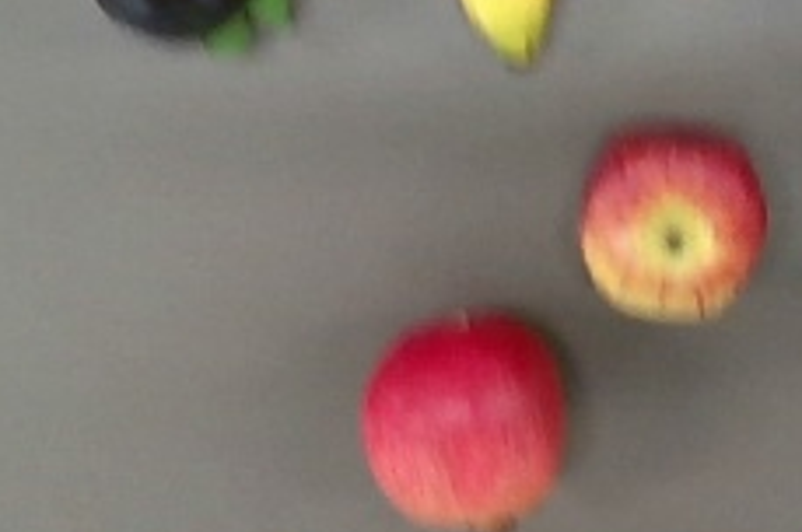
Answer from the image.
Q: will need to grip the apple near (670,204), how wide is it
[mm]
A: 62 millimeters
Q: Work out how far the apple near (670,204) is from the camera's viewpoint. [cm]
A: 45.9 centimeters
